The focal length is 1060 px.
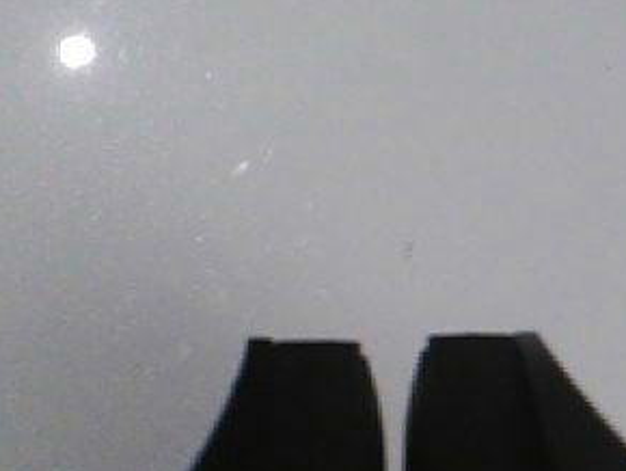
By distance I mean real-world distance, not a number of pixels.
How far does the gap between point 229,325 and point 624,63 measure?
173 millimetres

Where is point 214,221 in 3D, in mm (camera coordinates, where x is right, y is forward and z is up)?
(-32, 353, 5)

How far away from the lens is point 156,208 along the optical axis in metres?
0.354

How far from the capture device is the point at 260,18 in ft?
1.260

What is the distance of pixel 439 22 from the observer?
1.271ft

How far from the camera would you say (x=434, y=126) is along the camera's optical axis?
0.370 meters

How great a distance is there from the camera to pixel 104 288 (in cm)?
34.3

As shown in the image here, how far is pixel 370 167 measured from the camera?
0.363m

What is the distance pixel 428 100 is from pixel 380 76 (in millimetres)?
19

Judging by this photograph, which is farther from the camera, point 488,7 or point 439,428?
point 488,7

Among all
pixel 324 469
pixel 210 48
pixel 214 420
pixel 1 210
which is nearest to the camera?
pixel 324 469

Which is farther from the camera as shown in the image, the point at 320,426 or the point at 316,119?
the point at 316,119

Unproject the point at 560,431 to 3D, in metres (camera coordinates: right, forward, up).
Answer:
(0.021, 0.093, -0.017)

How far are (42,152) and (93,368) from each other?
3.02 inches

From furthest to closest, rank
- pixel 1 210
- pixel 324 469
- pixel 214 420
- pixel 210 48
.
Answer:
pixel 210 48 > pixel 1 210 > pixel 214 420 > pixel 324 469

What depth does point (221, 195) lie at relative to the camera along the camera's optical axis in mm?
356

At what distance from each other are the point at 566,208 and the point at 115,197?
15.2cm

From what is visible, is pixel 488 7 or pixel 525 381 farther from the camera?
pixel 488 7

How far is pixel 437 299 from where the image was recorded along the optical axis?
34.6 centimetres

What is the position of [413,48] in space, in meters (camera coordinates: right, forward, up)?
(0.037, 0.382, 0.068)

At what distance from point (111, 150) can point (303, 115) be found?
6.6cm

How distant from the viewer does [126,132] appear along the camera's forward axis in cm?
36.4

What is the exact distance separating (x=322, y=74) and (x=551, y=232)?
0.320 ft
